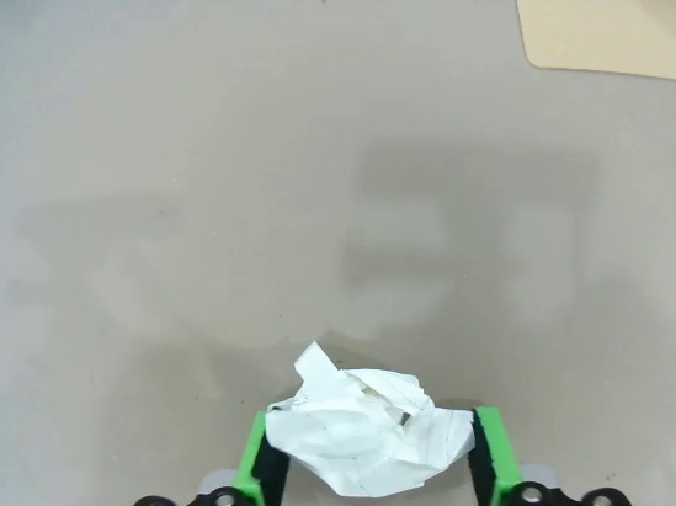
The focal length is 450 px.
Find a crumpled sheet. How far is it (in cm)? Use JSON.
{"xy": [355, 435], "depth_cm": 12.1}
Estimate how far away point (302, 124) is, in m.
0.142
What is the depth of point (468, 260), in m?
0.142
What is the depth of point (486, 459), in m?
0.113
